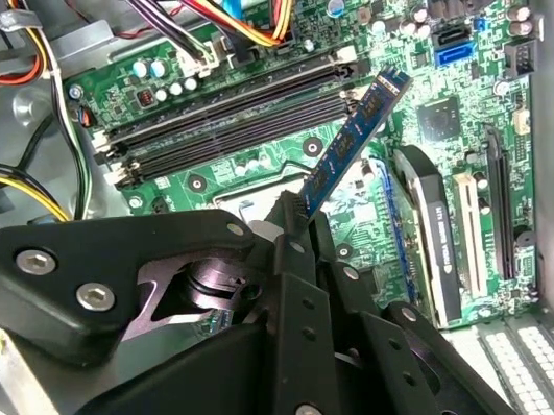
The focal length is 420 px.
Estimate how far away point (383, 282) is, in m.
0.291
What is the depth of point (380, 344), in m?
0.094
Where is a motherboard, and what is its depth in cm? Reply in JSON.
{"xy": [224, 130], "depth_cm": 23.8}
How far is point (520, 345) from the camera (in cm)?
27.7
